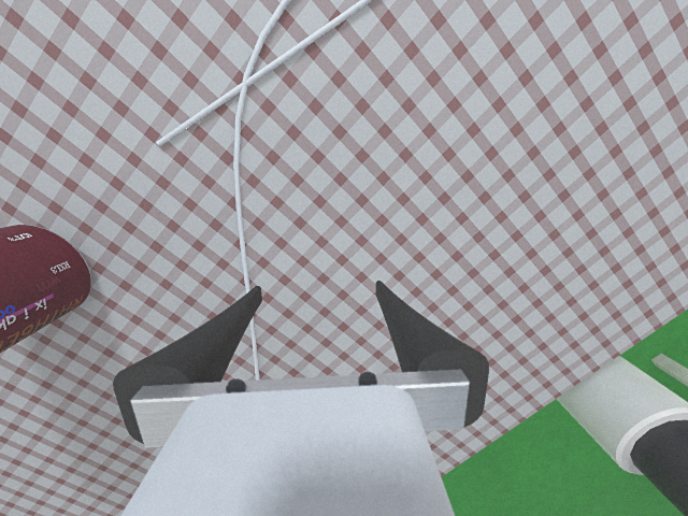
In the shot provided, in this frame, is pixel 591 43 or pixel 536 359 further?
pixel 536 359

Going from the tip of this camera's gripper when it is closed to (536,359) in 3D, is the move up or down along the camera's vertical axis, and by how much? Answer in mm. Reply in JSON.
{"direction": "down", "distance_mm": 73}

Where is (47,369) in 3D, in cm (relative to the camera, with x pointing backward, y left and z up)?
(-22.8, 24.1, -9.0)

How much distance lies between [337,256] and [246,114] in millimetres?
109

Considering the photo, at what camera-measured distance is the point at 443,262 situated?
0.704ft

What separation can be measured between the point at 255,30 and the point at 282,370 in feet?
0.786

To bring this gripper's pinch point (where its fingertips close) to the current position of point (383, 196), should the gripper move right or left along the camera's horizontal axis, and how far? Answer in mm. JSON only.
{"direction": "right", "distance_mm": 41}

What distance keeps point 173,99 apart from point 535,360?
1.124ft

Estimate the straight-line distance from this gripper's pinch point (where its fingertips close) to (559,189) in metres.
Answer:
0.185

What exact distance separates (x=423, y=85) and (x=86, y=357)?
321 millimetres

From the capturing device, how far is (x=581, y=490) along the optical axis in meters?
1.640

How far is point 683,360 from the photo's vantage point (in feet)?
4.389

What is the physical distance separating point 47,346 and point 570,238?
1.358ft

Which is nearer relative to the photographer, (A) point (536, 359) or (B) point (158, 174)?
(B) point (158, 174)

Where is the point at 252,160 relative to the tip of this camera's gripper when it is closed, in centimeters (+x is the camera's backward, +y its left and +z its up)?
(-2.7, 4.6, 8.2)

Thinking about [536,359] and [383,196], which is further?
[536,359]

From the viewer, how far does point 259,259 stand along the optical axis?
0.206 m

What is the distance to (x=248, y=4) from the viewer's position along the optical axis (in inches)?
6.11

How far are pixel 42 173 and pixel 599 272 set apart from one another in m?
0.404

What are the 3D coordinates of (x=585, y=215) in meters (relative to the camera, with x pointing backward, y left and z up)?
(-0.208, -0.178, 0.031)

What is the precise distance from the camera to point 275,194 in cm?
19.1

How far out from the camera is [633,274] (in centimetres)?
22.7

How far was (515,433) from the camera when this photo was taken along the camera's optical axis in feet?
4.751

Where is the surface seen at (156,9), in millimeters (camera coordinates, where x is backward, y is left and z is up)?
(-154, 103, 136)

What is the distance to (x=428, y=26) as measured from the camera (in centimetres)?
16.3
